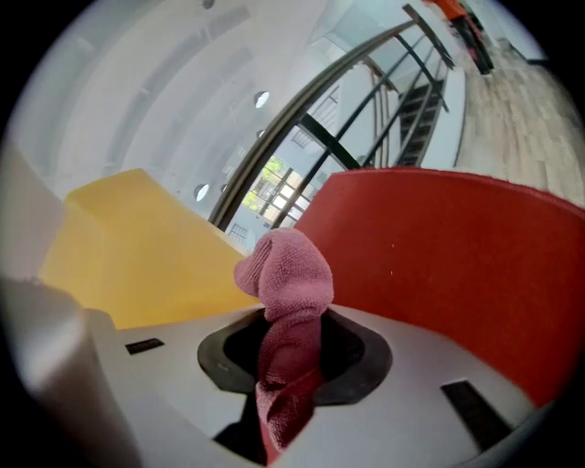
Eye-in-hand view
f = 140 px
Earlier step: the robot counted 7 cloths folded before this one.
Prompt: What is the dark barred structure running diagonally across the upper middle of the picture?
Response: It is a railing with a handrail and several bars.

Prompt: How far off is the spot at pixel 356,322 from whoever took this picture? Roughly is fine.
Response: 0.06 m

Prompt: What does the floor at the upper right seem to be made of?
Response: Wood or wood-look planks

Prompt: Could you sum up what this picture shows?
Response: A wide-angle view from a gripper with a twisted, fuzzy pink cloth at its centre, between a yellow and a red surface, with a railing and a bright interior behind.

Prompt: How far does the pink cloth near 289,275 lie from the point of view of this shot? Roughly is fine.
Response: 0.07 m

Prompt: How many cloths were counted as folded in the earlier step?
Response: 7 cloths

